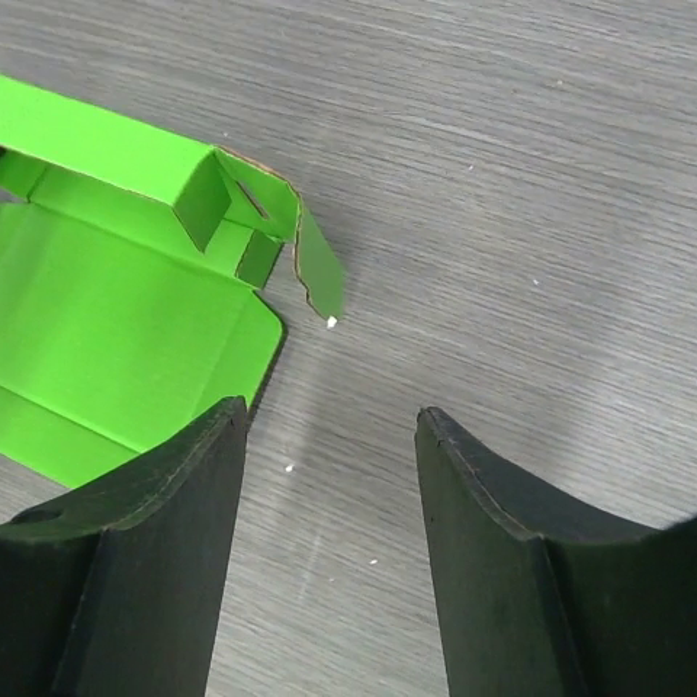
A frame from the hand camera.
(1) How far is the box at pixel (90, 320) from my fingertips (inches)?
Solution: 5.7 inches
